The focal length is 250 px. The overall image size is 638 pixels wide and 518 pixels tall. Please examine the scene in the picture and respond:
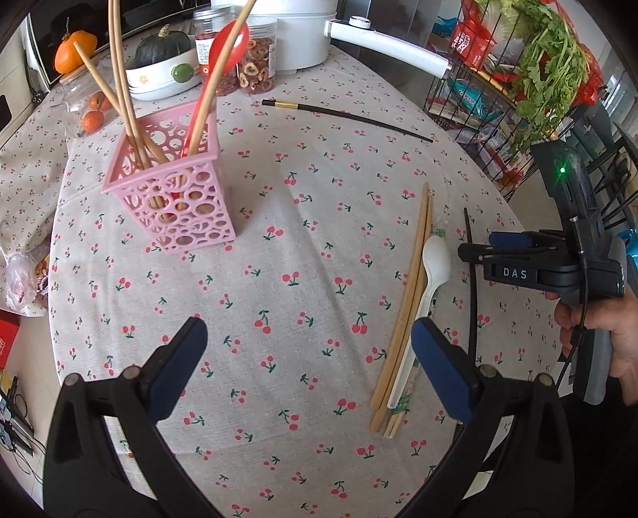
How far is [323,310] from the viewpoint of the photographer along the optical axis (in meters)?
0.19

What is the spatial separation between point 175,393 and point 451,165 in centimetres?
36.4

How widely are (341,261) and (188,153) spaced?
0.483ft

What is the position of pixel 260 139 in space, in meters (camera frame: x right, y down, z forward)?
(-0.056, -0.131, 0.265)

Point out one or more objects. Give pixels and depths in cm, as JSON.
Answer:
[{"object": "worktop", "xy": [279, 318], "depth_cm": 18.0}, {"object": "pink utensil basket", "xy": [175, 199], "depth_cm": 14.1}, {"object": "red spoon", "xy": [238, 51], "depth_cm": 12.5}]

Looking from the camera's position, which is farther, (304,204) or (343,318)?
(304,204)

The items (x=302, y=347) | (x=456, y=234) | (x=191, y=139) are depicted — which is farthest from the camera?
(x=456, y=234)

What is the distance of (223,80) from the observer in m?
0.28

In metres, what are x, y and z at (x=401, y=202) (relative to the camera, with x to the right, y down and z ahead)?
(0.098, -0.050, 0.241)

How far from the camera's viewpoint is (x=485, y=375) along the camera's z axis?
0.06m

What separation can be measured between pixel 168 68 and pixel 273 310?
1.190ft

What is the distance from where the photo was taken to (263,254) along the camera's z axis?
0.20 m

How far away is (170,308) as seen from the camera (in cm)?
17.4

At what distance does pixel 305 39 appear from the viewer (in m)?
0.28

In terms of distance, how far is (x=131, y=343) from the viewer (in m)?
0.16

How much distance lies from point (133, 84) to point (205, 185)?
326 millimetres

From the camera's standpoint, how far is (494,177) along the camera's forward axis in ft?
1.29

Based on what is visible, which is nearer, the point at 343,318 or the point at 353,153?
the point at 343,318
